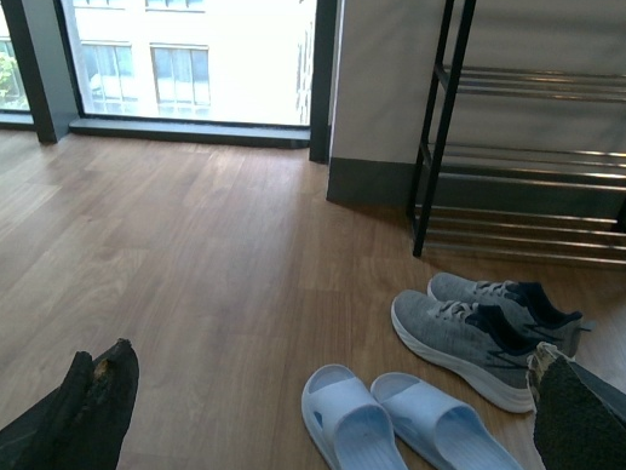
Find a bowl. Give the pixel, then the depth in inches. I don't see a bowl.
